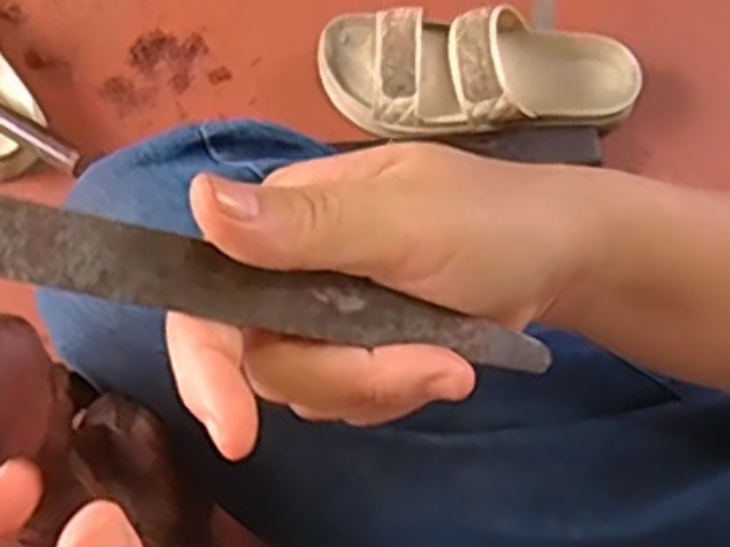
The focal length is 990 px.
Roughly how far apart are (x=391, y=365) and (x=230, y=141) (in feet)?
0.512

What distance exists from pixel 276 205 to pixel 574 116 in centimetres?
51.5

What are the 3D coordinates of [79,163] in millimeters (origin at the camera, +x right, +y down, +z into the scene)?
(-193, -74, 658)

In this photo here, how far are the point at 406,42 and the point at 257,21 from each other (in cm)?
13.2

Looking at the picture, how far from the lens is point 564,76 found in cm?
71.2

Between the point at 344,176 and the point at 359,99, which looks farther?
the point at 359,99

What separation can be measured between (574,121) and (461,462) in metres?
0.411

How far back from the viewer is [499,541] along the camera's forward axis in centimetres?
37.0

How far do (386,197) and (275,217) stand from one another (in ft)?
0.096

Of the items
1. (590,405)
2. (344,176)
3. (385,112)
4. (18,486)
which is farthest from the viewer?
(385,112)

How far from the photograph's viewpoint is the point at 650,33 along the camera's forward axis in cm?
76.3

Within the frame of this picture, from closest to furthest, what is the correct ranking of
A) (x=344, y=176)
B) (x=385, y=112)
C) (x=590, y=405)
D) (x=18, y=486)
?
1. (x=18, y=486)
2. (x=344, y=176)
3. (x=590, y=405)
4. (x=385, y=112)

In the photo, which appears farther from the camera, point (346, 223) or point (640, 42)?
point (640, 42)

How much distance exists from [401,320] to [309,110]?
522 millimetres

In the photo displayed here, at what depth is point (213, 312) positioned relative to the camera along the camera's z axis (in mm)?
231

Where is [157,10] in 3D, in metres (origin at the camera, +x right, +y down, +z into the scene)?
(-0.161, -0.205, 0.759)

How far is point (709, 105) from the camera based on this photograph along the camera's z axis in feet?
2.504

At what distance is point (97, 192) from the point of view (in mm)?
345

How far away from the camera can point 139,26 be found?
75.5 cm

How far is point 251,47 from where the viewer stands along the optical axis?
75.8 centimetres

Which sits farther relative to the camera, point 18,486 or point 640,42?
point 640,42

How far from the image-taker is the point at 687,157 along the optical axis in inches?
29.44

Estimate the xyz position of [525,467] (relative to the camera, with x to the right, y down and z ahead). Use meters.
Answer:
(0.057, 0.070, 0.361)
